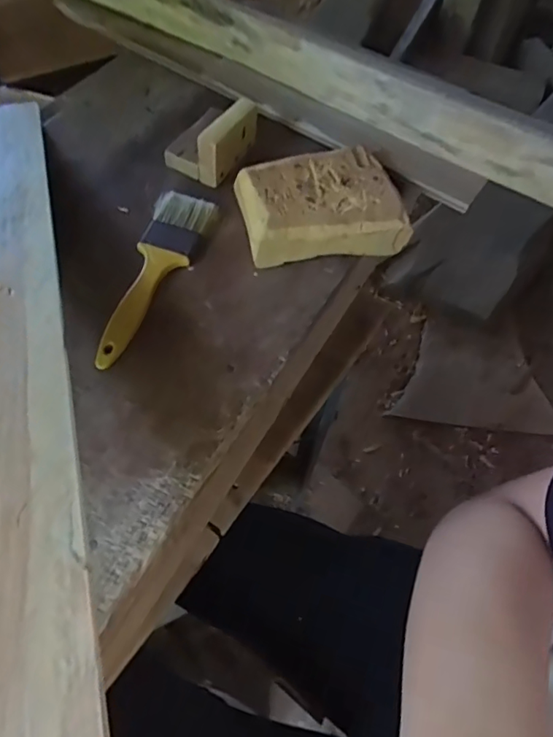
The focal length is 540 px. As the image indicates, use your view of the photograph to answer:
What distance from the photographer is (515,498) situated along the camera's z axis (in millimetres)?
352

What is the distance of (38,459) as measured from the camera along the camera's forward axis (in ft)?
0.94

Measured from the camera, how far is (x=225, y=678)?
3.113 feet

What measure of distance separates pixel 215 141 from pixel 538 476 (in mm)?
367

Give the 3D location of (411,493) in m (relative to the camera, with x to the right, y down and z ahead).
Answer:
(0.283, 0.263, 1.141)

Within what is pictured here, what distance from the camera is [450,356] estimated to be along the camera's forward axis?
1308 mm

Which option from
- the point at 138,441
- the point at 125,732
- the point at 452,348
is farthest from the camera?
the point at 452,348

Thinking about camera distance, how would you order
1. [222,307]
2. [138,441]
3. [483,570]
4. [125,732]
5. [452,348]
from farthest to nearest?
[452,348]
[125,732]
[222,307]
[138,441]
[483,570]

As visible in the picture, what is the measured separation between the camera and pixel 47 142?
20.44 inches

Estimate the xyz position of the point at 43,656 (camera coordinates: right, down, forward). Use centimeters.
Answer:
(-9.7, 12.0, 22.5)

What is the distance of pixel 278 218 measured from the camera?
1.441ft

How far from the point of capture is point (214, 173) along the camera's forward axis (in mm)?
495

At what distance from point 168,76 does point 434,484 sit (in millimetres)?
919

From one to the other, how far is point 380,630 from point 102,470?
17.72 inches

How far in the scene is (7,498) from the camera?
0.892 feet

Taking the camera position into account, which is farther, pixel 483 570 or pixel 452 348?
pixel 452 348

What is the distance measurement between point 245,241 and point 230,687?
2.711 ft

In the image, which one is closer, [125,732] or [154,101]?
[125,732]

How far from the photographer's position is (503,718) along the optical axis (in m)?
0.21

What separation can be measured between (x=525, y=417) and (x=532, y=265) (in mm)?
403

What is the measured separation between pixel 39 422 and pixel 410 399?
104.8cm

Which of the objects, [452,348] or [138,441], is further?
[452,348]

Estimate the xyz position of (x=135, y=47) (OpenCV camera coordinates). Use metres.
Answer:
(-0.158, -0.359, 0.608)
